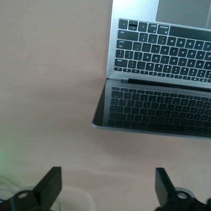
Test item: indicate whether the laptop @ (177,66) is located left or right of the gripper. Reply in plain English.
Horizontally, the laptop @ (177,66) is offset from the gripper to the right.
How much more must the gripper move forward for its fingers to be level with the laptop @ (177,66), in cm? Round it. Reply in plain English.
The approach depth from the fingertips to the laptop @ (177,66) is about 21 centimeters.
